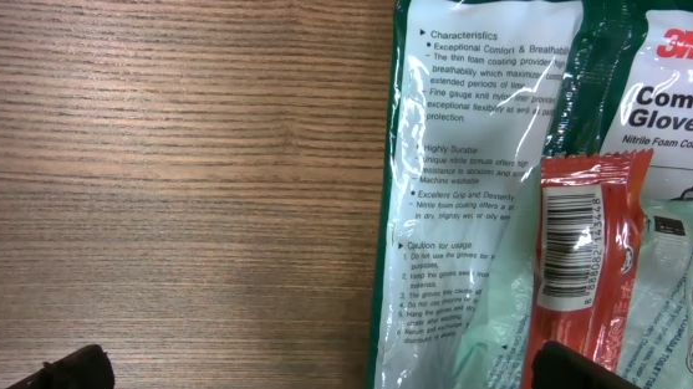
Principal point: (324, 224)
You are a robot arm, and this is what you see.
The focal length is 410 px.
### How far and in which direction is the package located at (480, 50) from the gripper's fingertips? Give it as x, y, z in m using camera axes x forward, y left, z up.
[0.028, -0.049, 0.088]

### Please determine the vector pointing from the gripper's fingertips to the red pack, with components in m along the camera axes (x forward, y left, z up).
[0.003, -0.067, 0.037]

